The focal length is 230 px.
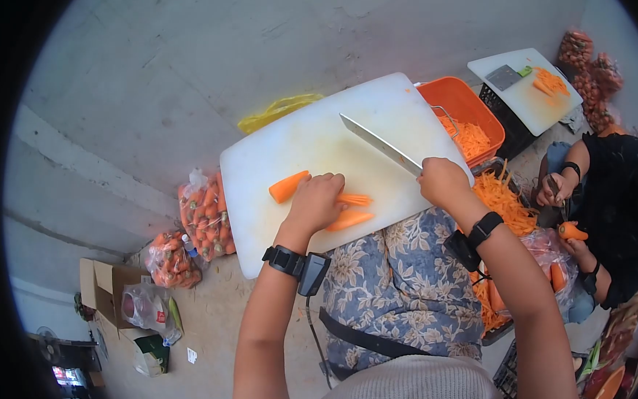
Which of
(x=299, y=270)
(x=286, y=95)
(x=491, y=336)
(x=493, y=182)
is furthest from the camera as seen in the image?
(x=286, y=95)

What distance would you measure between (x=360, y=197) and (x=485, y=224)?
0.24 meters

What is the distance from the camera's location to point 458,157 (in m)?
0.41

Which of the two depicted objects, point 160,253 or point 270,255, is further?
point 160,253

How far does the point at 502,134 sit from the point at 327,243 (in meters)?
0.62

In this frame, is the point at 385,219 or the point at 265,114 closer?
the point at 385,219

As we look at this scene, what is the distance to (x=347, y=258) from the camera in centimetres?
43.5

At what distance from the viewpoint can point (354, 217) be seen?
0.44 metres

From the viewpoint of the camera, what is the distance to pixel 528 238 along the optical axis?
41.2 centimetres

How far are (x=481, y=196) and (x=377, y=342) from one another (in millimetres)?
539

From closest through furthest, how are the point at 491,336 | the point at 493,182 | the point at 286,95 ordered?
the point at 491,336
the point at 493,182
the point at 286,95

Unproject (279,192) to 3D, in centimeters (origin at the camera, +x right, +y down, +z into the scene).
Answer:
(-8.4, -1.5, 46.8)

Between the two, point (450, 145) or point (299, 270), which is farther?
point (450, 145)

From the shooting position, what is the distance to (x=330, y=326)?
42.2 centimetres

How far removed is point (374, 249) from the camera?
44.3 cm

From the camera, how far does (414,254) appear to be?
0.41m

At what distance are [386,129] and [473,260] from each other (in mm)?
325

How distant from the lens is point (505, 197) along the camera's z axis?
50.9 cm

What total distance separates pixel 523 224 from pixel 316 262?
24.17 inches

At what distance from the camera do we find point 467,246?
10.74 inches

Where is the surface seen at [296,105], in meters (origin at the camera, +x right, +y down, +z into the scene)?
(-0.083, -0.321, 0.720)

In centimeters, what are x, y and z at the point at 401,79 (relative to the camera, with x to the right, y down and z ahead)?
(20.6, -31.9, 49.9)

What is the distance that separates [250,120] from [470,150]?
30.58 inches
